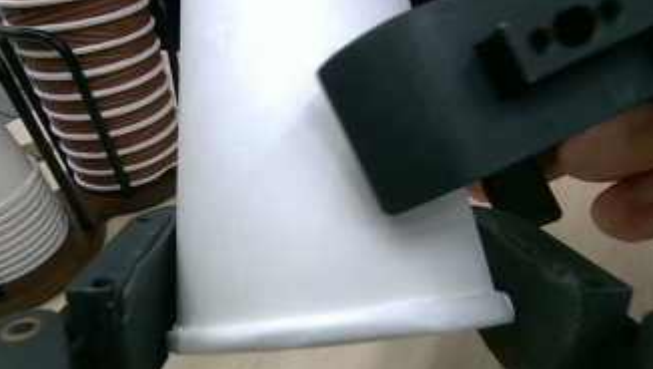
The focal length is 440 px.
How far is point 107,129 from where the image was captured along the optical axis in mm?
266

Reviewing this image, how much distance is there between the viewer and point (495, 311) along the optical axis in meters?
0.066

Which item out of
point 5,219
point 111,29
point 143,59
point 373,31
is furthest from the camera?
point 143,59

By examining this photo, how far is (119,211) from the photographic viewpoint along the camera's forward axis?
29.3 cm

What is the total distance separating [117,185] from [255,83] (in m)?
0.258

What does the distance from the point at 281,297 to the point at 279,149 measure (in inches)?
0.91

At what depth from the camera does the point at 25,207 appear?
0.228 metres

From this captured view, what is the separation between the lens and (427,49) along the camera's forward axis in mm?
59

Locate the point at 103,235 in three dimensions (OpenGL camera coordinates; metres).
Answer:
(-0.148, -0.034, -0.274)

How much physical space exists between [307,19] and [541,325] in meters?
0.062

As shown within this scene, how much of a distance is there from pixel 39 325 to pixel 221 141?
1.57 inches

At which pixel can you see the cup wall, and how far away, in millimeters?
(305,163), 68 millimeters

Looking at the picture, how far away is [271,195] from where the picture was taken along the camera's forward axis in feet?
0.223

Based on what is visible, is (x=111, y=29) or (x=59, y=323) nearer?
(x=59, y=323)

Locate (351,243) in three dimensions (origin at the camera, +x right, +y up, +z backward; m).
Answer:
(0.004, -0.009, -0.064)

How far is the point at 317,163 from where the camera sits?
0.222ft

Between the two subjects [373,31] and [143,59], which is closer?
[373,31]

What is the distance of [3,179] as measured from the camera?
21.6 cm
